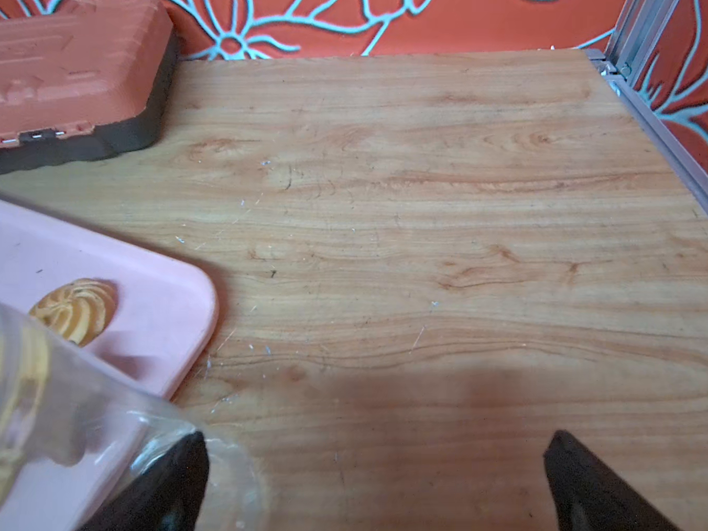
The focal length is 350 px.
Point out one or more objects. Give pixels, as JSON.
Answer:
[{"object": "jar", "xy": [21, 408]}]

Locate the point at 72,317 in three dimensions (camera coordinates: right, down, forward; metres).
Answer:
(-0.144, 0.024, 0.193)

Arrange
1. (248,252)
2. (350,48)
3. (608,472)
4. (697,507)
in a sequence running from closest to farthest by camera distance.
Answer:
(608,472), (697,507), (248,252), (350,48)

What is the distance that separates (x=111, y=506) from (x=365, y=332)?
0.13 m

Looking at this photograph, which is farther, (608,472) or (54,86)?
(54,86)

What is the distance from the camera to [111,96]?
10.51 inches

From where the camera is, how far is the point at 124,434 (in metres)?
0.17

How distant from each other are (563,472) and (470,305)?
0.11 meters

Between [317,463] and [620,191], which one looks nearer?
[317,463]

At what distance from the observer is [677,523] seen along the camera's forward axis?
131 millimetres

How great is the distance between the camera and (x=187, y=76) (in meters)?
0.38

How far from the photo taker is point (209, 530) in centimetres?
14.7

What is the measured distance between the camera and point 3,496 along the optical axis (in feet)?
0.51

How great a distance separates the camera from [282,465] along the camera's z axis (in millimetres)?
157

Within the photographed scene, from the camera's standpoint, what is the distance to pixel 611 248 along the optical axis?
8.12 inches

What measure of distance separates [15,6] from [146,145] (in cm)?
30.1

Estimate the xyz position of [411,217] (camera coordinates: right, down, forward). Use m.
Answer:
(0.039, -0.031, 0.234)

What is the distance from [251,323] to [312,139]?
162 mm
